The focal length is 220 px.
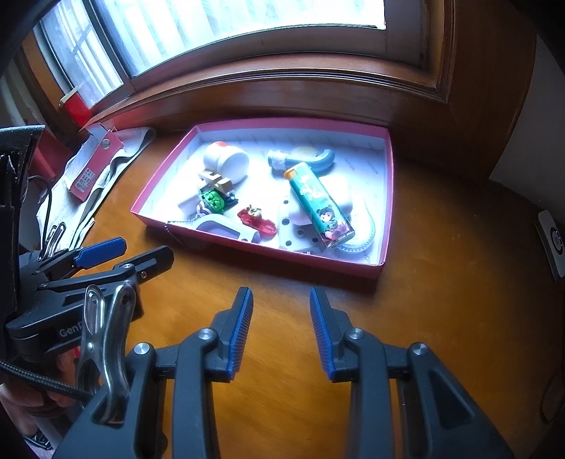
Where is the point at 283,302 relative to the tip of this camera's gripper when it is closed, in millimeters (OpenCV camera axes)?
(-1, 16, 42)

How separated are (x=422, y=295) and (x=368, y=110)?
196 millimetres

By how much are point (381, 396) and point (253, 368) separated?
128mm

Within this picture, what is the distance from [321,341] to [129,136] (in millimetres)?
571

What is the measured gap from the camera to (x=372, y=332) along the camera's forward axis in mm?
146

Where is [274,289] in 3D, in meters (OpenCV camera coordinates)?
(-0.008, 0.044, 0.178)

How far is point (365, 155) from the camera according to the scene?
0.757ft

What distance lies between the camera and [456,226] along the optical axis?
0.17 metres

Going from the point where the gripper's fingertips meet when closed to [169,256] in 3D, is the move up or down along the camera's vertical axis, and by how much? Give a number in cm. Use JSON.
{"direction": "up", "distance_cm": 2.2}

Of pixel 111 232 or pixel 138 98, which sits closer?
pixel 111 232

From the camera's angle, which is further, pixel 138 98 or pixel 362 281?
pixel 138 98

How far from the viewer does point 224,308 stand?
177 mm

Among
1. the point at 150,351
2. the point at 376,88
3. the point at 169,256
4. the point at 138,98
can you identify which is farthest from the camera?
the point at 138,98

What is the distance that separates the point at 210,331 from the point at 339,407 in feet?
0.40

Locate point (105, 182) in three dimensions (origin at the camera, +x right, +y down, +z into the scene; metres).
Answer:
(-0.379, -0.118, 0.337)

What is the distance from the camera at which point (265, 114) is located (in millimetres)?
265

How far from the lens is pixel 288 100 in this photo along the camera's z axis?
9.08 inches

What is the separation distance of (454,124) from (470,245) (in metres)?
0.13

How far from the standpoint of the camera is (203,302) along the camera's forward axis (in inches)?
7.23

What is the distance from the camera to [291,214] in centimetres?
18.1

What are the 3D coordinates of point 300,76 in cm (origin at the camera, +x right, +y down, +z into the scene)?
(1.9, -18.1, 19.5)

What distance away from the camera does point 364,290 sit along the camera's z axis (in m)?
0.16

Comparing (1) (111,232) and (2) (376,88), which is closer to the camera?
(2) (376,88)

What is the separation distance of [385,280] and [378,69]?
222 millimetres

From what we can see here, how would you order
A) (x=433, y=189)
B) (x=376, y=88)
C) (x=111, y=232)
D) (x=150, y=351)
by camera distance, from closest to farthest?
(x=150, y=351) < (x=376, y=88) < (x=433, y=189) < (x=111, y=232)

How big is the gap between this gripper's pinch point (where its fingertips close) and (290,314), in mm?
44

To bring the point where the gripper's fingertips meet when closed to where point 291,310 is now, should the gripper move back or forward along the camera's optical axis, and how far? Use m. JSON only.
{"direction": "forward", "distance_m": 0.038}
